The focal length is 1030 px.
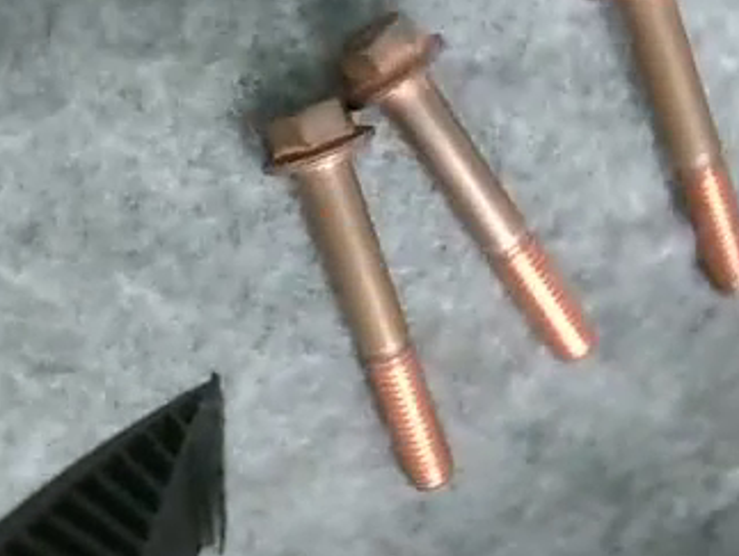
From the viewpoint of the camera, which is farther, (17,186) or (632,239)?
(632,239)

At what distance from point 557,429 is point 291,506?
5.7 centimetres

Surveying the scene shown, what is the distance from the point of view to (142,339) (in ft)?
0.598

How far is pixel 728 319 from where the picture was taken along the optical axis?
22.7 cm

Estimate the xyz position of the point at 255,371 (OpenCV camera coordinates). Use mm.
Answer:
(-21, 17, 190)

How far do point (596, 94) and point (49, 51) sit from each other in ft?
0.360

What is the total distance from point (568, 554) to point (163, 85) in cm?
12.2

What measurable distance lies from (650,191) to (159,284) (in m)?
0.105

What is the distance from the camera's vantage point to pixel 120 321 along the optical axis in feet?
0.593

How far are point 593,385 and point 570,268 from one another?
0.024 meters

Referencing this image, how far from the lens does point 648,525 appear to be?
22.0 centimetres

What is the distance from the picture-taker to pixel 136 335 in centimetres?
18.2

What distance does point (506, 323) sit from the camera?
0.209m

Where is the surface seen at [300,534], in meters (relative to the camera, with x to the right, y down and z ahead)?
(-0.013, 0.048, 0.193)

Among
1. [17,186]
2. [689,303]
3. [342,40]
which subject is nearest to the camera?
[17,186]

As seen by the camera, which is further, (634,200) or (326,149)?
(634,200)

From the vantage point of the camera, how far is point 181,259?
0.185m

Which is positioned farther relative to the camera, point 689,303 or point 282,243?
point 689,303

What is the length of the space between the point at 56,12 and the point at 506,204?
0.297 feet

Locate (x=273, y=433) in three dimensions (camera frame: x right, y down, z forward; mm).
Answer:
(-18, 29, 191)

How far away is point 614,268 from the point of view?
217 mm

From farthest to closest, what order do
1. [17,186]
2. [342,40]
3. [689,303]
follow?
[689,303]
[342,40]
[17,186]

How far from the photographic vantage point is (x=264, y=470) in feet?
0.625
